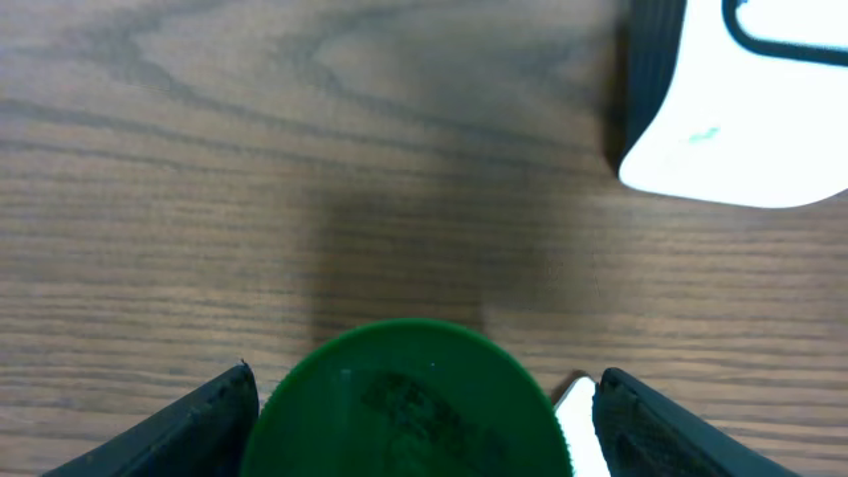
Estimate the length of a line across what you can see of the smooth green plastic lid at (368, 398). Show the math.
Actual size ≈ 5.4 cm
Edge pixels: (270, 398), (545, 398)
Size in pixels = 545 - 270 = 275 px
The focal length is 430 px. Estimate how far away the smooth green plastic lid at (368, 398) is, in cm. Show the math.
Depth = focal length * actual size / size in pixels = 430 * 5.4 / 275 = 8.4 cm
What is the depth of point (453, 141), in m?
0.190
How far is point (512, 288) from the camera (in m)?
0.174
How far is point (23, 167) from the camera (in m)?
0.178
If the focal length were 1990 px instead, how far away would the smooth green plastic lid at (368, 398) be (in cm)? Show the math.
Depth = focal length * actual size / size in pixels = 1990 * 5.4 / 275 = 39.1 cm
